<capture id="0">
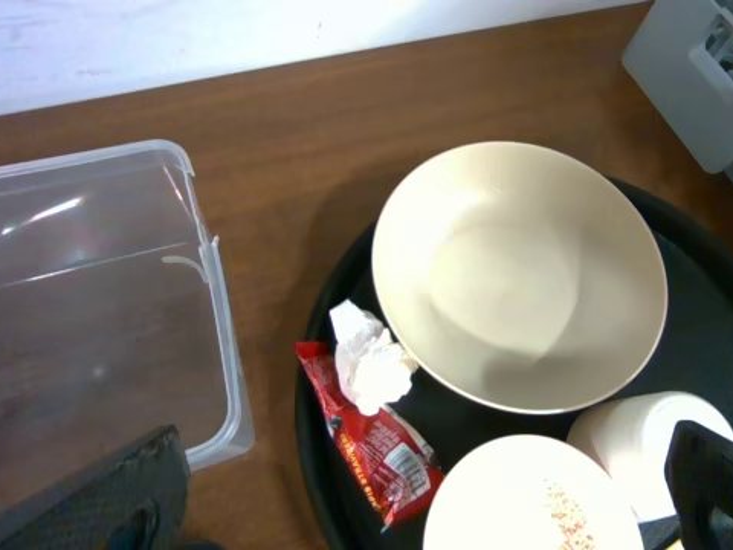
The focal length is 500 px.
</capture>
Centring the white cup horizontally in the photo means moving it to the left.
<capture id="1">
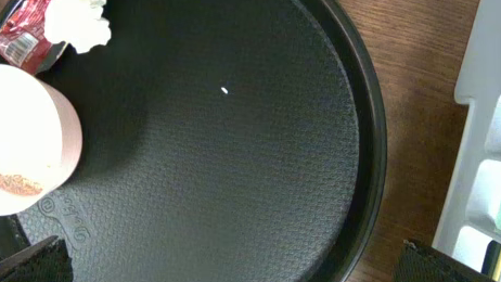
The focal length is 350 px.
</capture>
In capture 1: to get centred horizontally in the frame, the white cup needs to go right.
